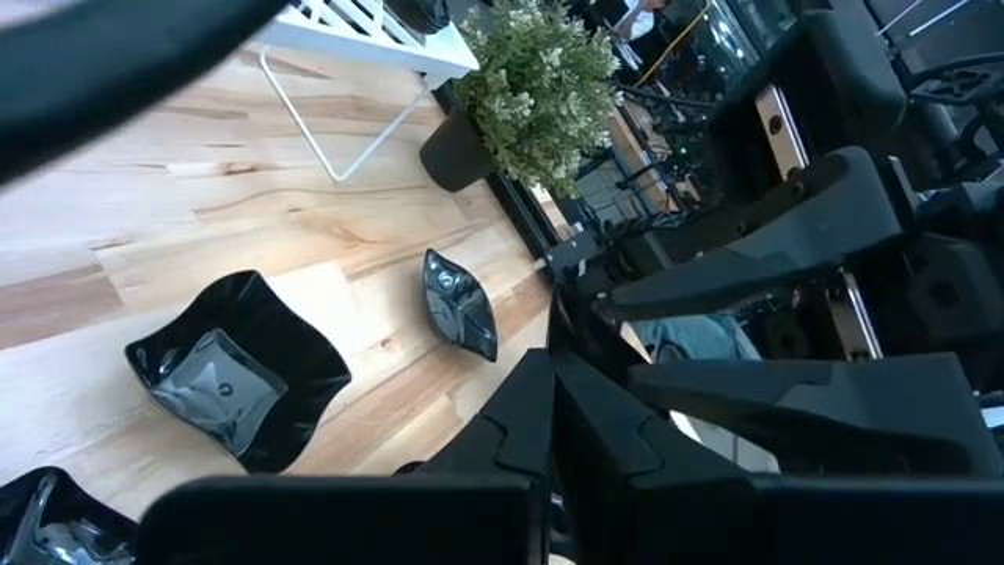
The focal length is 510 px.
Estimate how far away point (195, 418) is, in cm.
24.8
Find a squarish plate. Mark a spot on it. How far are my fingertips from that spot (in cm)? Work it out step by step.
Where the fingertips would meet: at (552, 376), depth ≈ 11.0 cm
Squarish plate: at (236, 369), depth ≈ 28.1 cm
Ahead = object depth - fingertip depth = 28.1 - 11.0 = 17.1 cm
Right of the fingertips ≈ -16.0 cm
Down from the fingertips ≈ 2.7 cm
Distance = √(ahead² + right² + down²) = √(17.1² + (-16.0)² + 2.7²) = 23.6 cm
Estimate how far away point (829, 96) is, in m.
0.168
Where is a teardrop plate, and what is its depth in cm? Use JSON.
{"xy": [457, 302], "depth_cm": 45.2}
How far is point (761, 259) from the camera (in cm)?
14.2
